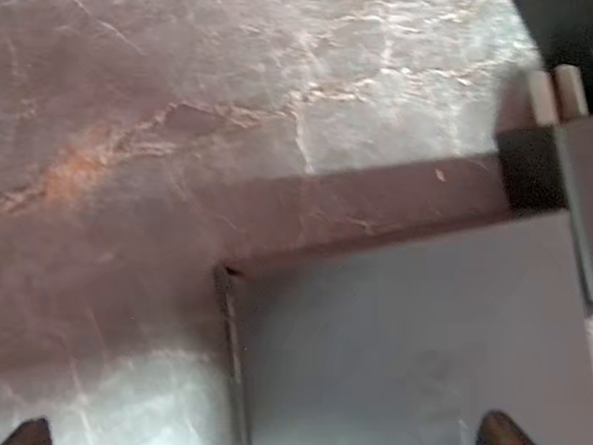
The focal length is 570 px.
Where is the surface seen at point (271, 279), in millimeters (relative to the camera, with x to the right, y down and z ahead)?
(-6, 11, 133)

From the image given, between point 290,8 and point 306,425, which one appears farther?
point 290,8

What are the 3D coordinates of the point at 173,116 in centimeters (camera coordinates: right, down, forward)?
(-3.2, -2.7, 14.8)

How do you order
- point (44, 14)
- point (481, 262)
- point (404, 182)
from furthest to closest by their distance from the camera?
1. point (404, 182)
2. point (481, 262)
3. point (44, 14)

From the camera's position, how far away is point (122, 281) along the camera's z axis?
0.474ft

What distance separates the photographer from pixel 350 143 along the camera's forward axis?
6.69 inches

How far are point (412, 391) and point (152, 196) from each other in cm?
7.8

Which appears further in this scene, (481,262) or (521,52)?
(521,52)

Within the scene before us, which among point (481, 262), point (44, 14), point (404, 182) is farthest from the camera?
point (404, 182)

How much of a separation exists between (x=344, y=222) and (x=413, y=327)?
35 mm

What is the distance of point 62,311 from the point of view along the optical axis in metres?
0.14

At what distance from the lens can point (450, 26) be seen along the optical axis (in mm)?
184

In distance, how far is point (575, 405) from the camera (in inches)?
6.71

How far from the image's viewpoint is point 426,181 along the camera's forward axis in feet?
0.59

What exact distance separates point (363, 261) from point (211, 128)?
0.168 ft

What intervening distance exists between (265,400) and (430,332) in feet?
0.15

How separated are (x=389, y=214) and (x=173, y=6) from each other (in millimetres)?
84

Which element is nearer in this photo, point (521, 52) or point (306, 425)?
point (306, 425)

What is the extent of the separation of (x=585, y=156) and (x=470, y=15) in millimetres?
55

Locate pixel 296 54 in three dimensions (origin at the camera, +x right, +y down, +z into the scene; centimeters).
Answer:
(0.0, -4.6, 16.2)

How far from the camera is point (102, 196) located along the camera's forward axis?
14.2cm

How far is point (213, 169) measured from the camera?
0.15 m

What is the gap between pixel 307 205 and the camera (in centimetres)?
16.4
